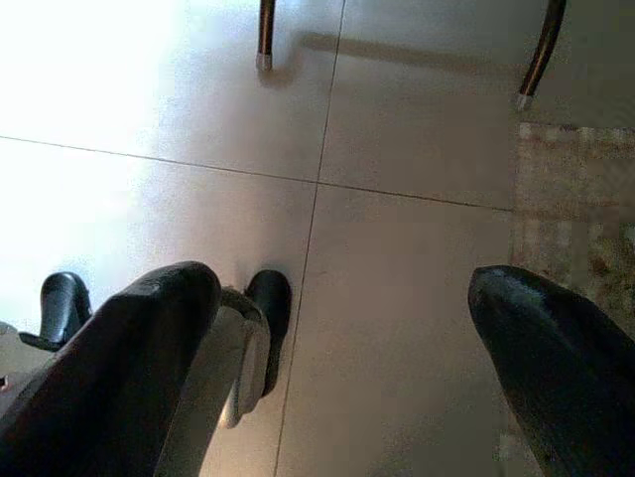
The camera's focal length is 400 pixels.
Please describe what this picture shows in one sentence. The picture looks down past two dark gripper fingers at a pale tiled floor, with a person's legs and dark footwear at the lower left, two thin furniture legs at the top and part of a patterned rug at the right.
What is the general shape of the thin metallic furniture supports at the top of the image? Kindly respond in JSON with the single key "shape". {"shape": "cylindrical"}
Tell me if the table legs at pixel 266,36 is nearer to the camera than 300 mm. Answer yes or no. no
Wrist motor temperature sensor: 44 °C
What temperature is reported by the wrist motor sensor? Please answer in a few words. 44 °C
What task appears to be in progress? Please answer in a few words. No clear task; gripper open and empty
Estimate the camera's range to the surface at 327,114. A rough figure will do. around 633 mm
